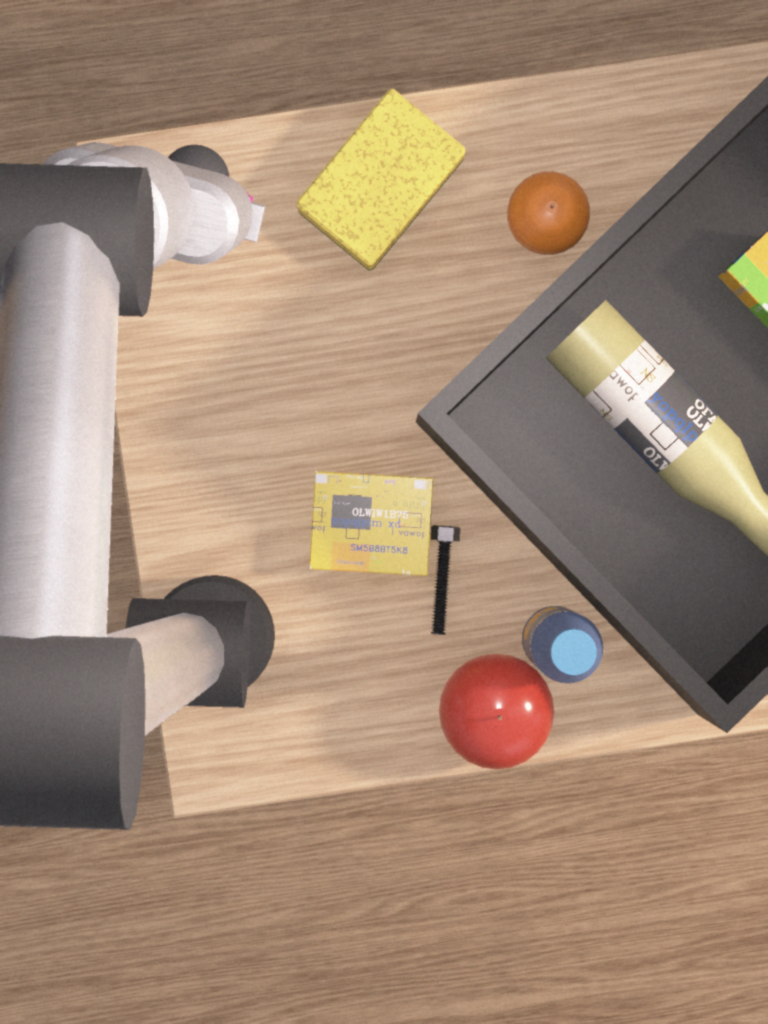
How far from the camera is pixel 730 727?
127.9cm

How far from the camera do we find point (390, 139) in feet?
4.484

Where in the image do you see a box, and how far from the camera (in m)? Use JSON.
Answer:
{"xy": [371, 523], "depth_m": 1.371}

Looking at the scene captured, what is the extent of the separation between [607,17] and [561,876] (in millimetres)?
945

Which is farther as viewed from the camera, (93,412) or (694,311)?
(694,311)

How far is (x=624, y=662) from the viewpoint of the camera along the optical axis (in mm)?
1399

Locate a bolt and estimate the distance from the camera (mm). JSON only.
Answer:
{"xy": [442, 573], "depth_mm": 1386}

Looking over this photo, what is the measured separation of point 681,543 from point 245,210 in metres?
0.505

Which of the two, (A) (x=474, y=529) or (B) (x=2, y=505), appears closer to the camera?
(B) (x=2, y=505)

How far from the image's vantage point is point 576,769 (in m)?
2.083

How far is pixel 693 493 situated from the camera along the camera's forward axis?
53.15 inches

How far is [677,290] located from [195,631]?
50.7 cm

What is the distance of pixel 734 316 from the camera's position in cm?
139.7

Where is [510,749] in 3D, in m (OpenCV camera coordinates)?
(0.089, 0.166, 1.329)

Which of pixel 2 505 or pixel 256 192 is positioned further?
pixel 256 192

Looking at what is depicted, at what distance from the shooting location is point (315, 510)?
1372 mm

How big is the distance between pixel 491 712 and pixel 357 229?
1.176 ft

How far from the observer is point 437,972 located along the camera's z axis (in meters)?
2.082

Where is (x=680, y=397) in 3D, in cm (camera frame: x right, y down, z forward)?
(21.0, -8.1, 134.2)
